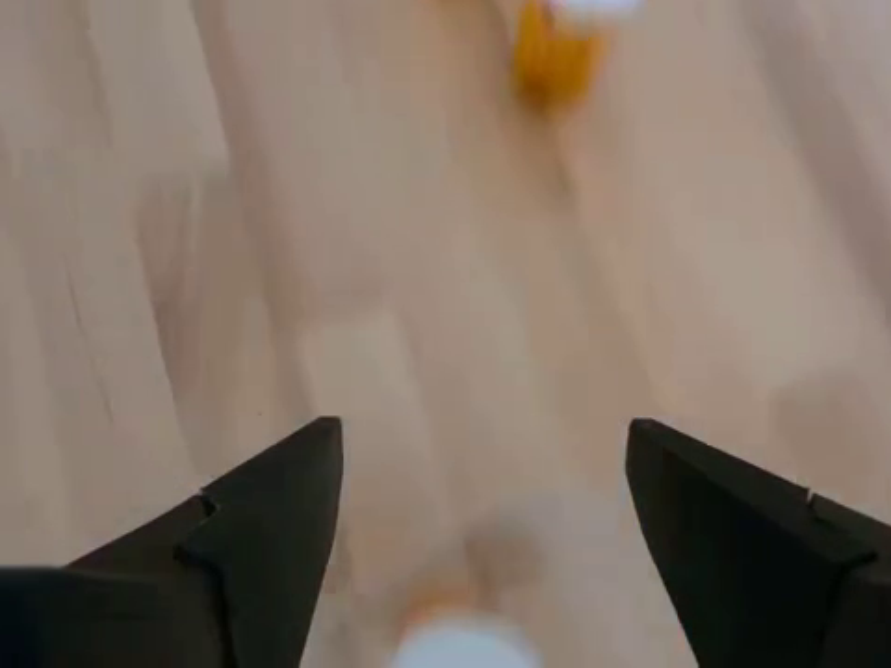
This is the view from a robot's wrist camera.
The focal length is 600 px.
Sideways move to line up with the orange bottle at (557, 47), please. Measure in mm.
right by 38
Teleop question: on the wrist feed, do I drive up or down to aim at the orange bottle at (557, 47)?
up
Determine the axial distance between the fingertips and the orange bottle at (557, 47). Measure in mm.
171
